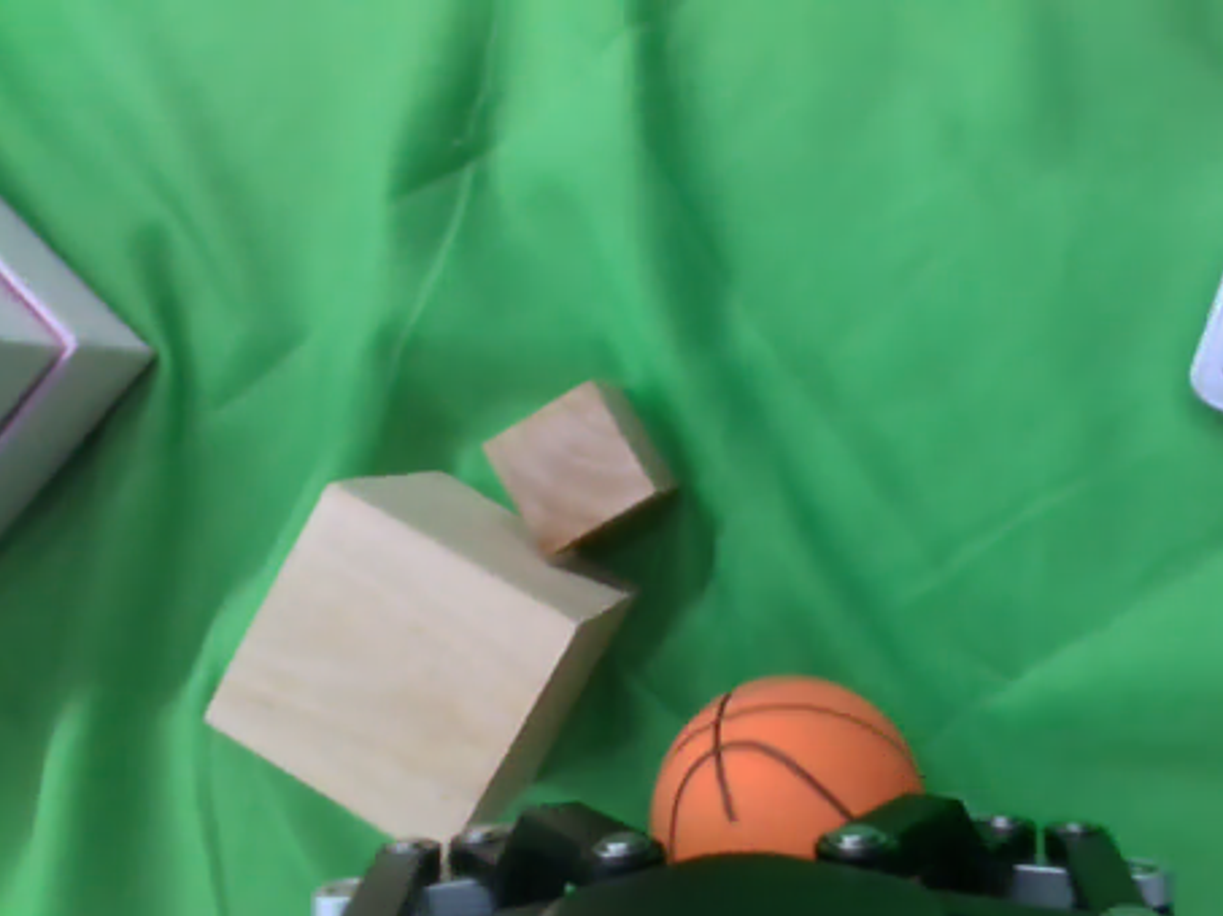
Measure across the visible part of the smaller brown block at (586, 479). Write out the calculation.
True size ≈ 3.1 cm
Endpoints: (543, 409), (613, 522)
Size in pixels = sqrt((613 - 543)^2 + (522 - 409)^2) = 133 px
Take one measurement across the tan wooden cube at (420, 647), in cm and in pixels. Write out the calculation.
True size ≈ 7.6 cm
Endpoints: (333, 800), (500, 507)
Size in pixels = sqrt((500 - 333)^2 + (800 - 507)^2) = 337 px
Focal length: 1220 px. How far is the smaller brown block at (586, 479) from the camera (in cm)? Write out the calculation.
Depth = focal length * true size / size in pixels = 1220 * 3.1 / 133 = 28.4 cm
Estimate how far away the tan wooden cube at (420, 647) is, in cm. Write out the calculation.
Depth = focal length * true size / size in pixels = 1220 * 7.6 / 337 = 27.5 cm
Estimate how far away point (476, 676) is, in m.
0.250
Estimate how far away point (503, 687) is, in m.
0.249
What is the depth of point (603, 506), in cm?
27.6
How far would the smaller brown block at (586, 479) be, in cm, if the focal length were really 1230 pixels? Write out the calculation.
Depth = focal length * true size / size in pixels = 1230 * 3.1 / 133 = 28.7 cm
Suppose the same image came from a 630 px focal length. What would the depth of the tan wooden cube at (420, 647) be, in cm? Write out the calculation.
Depth = focal length * true size / size in pixels = 630 * 7.6 / 337 = 14.2 cm
